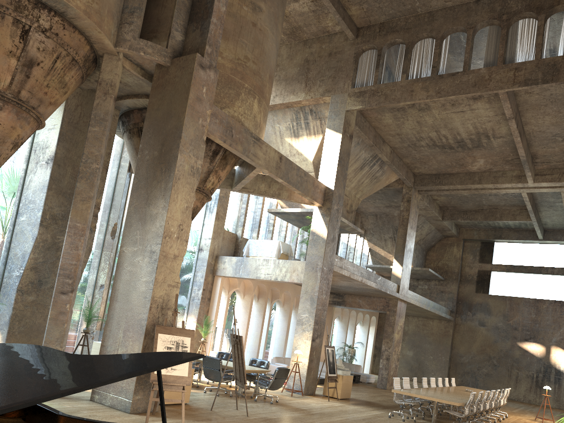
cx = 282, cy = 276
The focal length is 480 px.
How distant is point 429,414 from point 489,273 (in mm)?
16028

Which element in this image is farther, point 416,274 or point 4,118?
point 416,274

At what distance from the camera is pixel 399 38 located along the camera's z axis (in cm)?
1446

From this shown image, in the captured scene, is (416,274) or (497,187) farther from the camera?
(416,274)

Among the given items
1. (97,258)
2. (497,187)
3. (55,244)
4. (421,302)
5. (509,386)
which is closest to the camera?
(55,244)

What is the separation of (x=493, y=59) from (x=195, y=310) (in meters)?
11.9

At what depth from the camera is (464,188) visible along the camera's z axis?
2030cm

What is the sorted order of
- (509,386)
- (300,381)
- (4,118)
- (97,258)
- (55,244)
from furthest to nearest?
(97,258) > (509,386) > (300,381) > (55,244) > (4,118)

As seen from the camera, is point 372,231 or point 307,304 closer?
point 307,304

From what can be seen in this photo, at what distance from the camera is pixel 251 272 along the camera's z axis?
53.7 feet

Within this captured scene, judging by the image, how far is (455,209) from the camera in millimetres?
25149

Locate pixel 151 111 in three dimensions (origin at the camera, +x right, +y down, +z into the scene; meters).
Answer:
(-2.49, -3.14, 9.20)

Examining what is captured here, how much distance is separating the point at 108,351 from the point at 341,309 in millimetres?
17889

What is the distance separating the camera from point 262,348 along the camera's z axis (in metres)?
20.4

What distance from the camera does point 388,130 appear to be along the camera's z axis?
17286 mm

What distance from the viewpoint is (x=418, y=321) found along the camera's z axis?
95.8 feet

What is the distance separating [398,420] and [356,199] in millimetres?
10754

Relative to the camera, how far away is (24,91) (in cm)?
823

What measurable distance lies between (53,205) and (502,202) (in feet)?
65.8

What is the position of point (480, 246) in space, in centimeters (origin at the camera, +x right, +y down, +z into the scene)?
(1164, -179, 2837)

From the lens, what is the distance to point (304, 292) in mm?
14664

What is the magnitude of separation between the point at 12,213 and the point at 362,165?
1074 inches

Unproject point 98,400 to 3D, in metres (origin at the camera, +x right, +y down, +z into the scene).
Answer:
(-3.23, 2.19, 8.55)
